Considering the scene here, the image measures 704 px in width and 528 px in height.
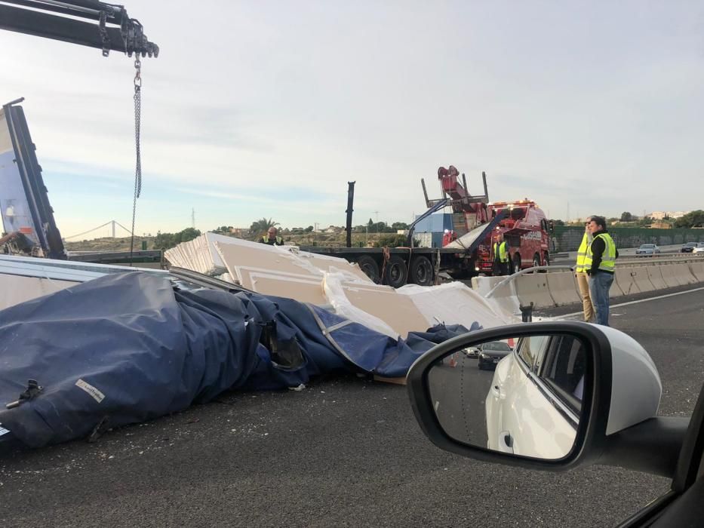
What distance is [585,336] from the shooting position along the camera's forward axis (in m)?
1.34

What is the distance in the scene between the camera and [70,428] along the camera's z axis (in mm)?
3699

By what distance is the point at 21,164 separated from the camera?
945 centimetres

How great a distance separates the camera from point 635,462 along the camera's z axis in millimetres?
1159

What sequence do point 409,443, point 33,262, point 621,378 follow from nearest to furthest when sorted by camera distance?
point 621,378, point 409,443, point 33,262

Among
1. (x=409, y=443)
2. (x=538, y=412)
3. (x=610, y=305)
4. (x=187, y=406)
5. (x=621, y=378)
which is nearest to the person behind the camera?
(x=621, y=378)

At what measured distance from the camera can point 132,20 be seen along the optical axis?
8.55m

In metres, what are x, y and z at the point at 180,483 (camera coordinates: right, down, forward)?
(-1.00, 1.29, 3.18)

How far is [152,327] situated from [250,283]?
2431 millimetres

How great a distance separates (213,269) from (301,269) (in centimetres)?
126

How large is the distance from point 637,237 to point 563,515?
61347 mm

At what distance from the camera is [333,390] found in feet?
17.0

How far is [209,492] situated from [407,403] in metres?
2.15

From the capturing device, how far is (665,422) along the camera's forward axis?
1.19 meters

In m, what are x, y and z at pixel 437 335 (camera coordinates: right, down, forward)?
(0.99, 0.83, 6.29)

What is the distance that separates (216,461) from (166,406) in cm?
95

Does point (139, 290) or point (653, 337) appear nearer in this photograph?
point (139, 290)

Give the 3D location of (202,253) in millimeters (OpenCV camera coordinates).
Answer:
(-2308, -169, 8398)

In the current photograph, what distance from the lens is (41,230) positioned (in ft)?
31.7

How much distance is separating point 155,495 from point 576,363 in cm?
255

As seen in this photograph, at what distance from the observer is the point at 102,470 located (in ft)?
11.1

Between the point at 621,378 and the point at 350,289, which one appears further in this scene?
the point at 350,289
